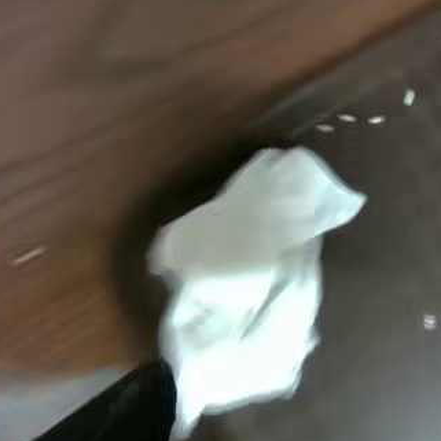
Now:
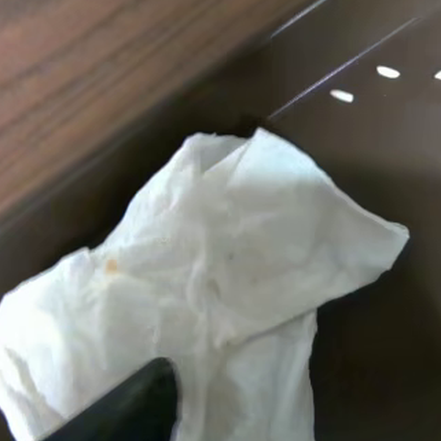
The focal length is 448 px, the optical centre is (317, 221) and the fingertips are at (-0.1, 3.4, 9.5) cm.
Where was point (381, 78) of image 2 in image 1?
[344, 121]
